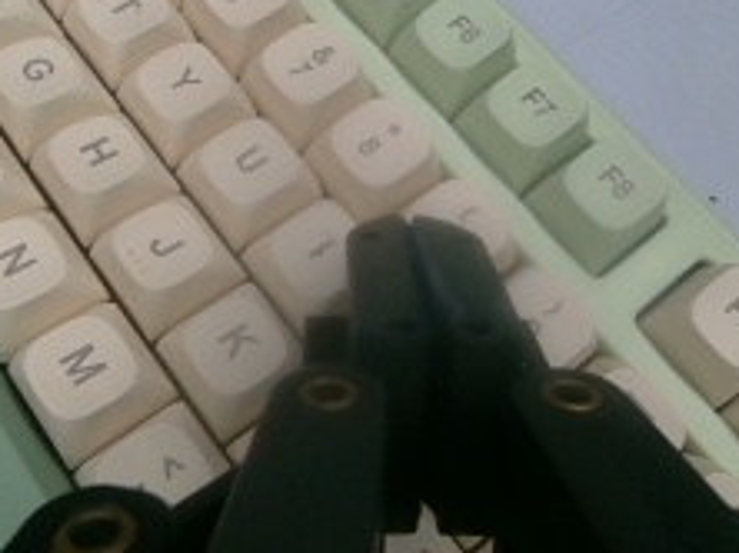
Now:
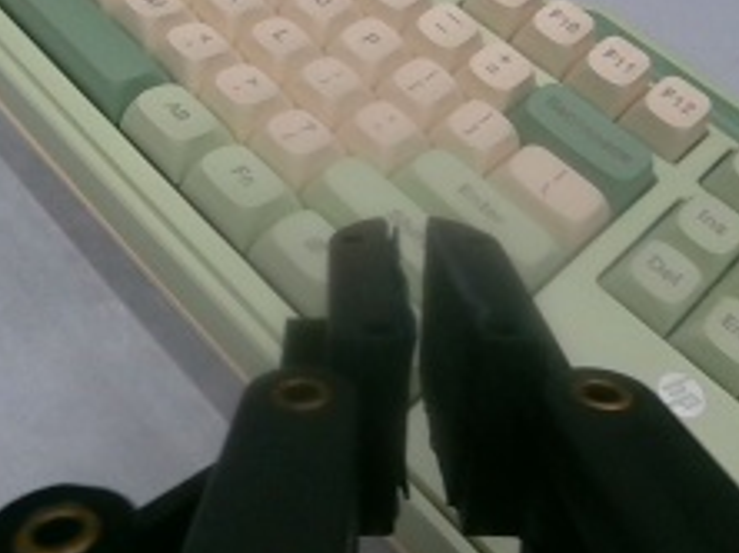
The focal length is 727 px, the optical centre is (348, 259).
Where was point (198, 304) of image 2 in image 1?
out of view
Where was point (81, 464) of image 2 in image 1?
out of view
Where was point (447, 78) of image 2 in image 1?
out of view
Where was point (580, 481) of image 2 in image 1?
on the gripper
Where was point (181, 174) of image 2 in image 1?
out of view
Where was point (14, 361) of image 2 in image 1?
out of view
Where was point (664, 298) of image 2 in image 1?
out of view
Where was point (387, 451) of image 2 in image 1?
on the gripper
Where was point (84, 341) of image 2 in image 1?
out of view
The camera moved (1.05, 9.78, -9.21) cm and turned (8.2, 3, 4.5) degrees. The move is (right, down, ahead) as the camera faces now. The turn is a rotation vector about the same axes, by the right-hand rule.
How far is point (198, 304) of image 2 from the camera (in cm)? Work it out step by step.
Match in image 1: out of view, so can't triangulate
Estimated depth ~ 15.6 cm
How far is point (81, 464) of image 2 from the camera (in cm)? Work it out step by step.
Match in image 1: out of view, so can't triangulate
Estimated depth ~ 14.4 cm
